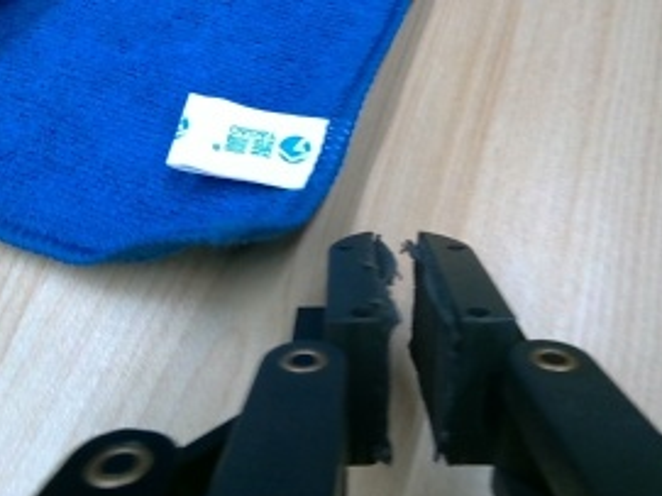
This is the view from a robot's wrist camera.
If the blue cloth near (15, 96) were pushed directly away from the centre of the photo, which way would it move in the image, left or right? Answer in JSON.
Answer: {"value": "left"}
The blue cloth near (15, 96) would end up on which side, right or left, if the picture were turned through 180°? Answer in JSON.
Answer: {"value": "right"}
